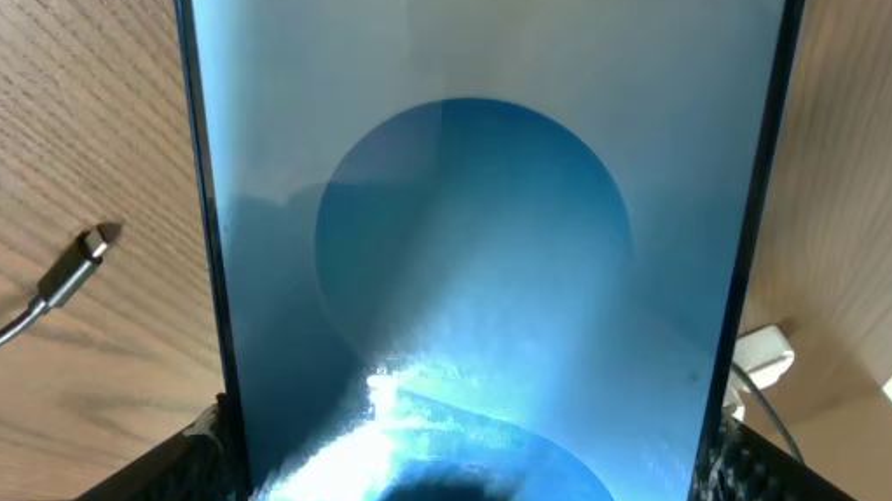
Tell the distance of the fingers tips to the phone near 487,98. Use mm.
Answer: 57 millimetres in a straight line.
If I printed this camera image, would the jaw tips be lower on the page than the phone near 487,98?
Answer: Yes.
